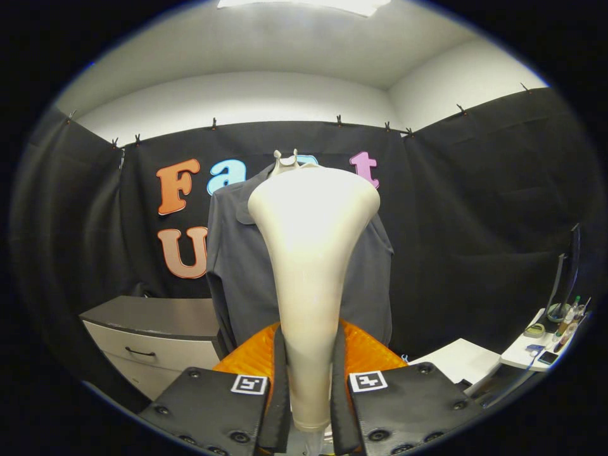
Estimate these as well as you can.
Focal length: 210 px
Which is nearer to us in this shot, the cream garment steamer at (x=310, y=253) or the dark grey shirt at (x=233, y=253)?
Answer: cream garment steamer
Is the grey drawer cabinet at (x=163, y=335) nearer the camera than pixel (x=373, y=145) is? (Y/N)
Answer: Y.
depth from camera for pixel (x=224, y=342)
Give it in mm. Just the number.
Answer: 415
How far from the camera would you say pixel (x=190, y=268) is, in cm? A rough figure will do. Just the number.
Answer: 104
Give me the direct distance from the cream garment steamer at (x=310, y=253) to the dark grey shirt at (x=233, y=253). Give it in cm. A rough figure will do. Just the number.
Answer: 37
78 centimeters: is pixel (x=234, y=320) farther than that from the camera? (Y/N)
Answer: N.
